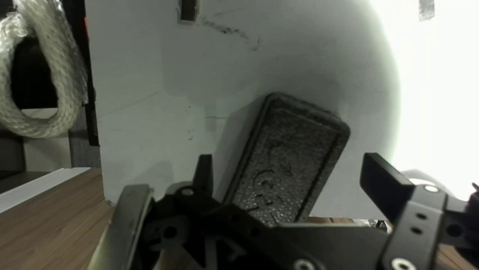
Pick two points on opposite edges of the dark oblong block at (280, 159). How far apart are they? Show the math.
Actual span ≈ 5.8 cm
Edges: (246, 142), (325, 182)
Span in pixels = √((325 - 246)² + (182 - 142)²) = 89 px
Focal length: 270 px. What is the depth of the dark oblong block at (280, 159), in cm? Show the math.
Depth = focal length × actual span / span in pixels = 270 × 5.8 / 89 = 17.6 cm
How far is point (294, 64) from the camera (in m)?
0.181
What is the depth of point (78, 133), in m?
1.197
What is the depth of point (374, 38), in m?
0.173
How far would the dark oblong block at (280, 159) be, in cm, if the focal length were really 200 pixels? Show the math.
Depth = focal length × actual span / span in pixels = 200 × 5.8 / 89 = 13.0 cm
